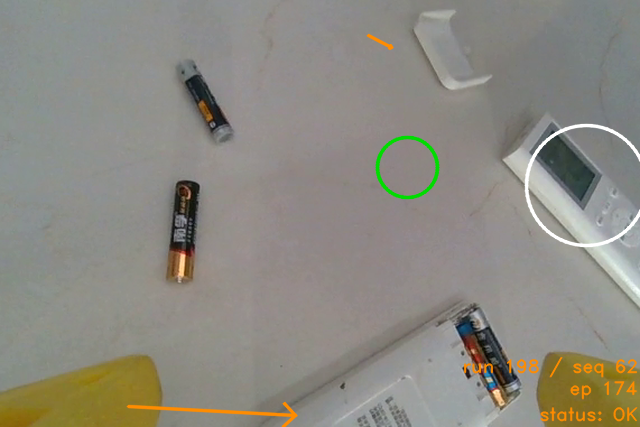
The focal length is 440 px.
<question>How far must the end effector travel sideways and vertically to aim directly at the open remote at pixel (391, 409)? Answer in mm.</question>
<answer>18 mm to the right; 78 mm down</answer>
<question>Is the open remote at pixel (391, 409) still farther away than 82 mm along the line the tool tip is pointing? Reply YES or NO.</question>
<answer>NO</answer>
